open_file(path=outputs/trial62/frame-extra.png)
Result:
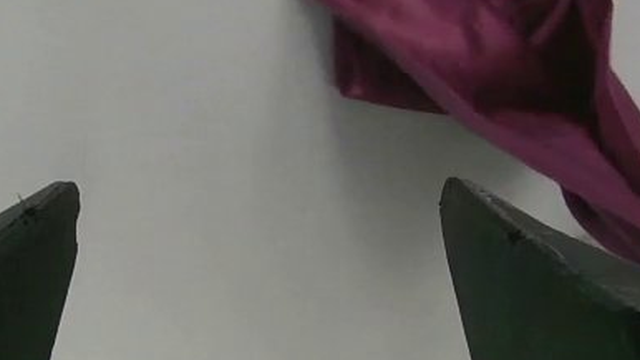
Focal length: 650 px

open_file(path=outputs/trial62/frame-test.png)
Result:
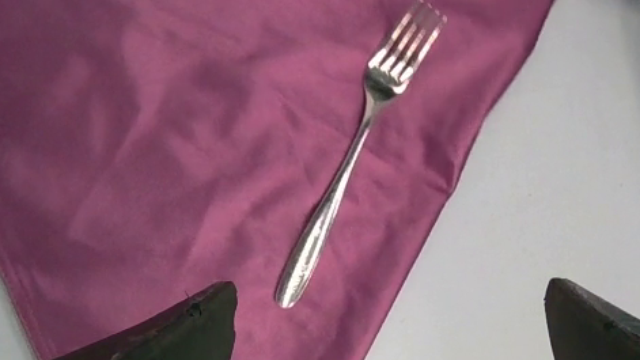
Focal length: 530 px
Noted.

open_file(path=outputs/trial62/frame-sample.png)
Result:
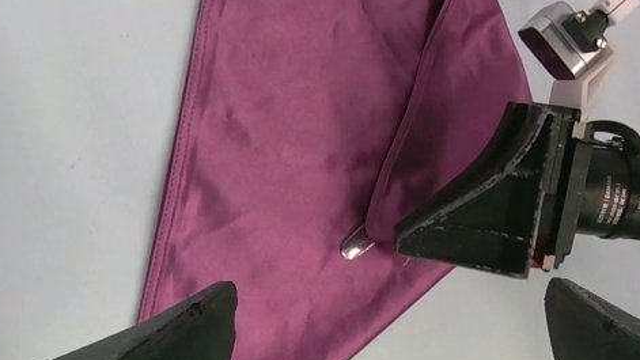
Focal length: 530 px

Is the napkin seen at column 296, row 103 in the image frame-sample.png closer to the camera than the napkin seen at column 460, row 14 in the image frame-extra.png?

Yes

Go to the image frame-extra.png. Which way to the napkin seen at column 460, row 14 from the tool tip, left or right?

right

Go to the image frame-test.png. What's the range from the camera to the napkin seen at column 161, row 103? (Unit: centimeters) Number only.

26.7

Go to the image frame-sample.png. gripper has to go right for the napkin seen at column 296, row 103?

No

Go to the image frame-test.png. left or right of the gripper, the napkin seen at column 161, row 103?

left

